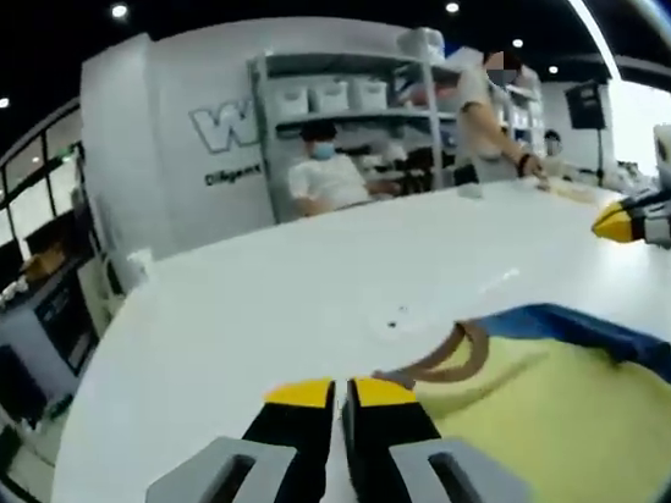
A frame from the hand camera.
**Question:** Pixel column 248, row 134 is further than pixel column 274, row 354 by how much? Measure in inches. Format: JSON
**Answer:** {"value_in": 75.3}

**Question:** How much distance separates the camera from pixel column 505, row 410? Measure in inches. Format: JSON
**Answer:** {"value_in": 6.3}

**Question:** What's the depth to pixel column 311, row 162? Measure in inches. Format: JSON
**Answer:** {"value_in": 63.4}

**Question:** which is nearer, pixel column 331, row 167 or pixel column 490, row 93
Format: JSON
**Answer:** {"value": "pixel column 490, row 93"}

